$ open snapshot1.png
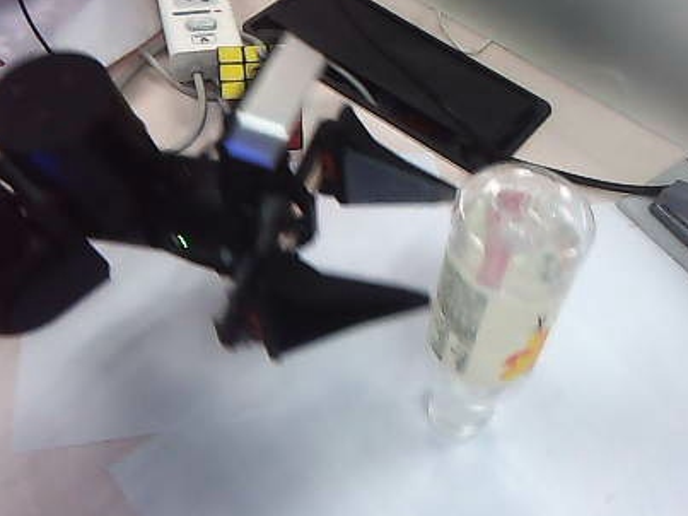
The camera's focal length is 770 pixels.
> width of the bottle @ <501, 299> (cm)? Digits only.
5.9
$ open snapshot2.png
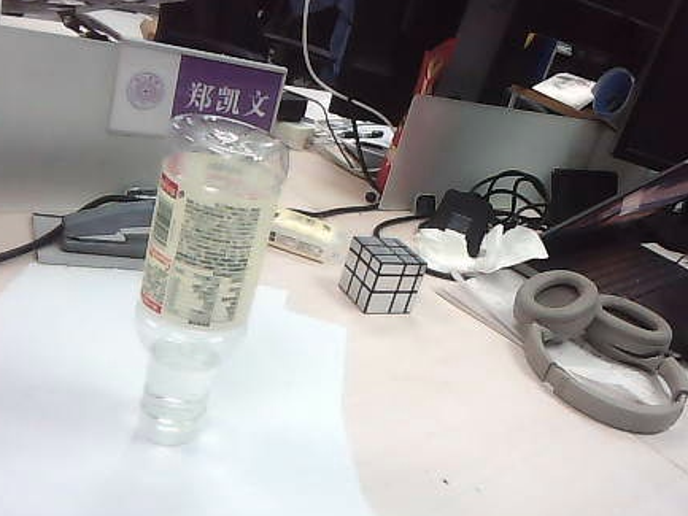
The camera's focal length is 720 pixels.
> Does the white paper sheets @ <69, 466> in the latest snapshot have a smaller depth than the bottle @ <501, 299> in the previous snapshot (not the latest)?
No.
